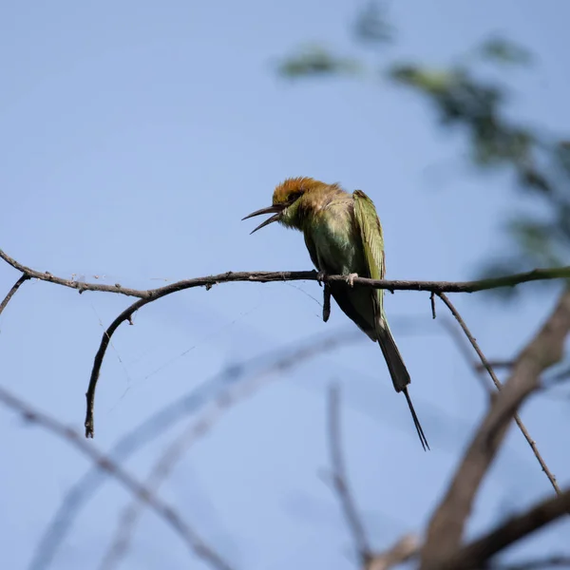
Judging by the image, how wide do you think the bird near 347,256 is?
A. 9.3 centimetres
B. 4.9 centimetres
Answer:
B
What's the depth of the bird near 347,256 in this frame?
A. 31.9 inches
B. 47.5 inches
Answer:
A
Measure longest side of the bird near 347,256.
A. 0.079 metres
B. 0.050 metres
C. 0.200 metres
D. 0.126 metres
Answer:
C
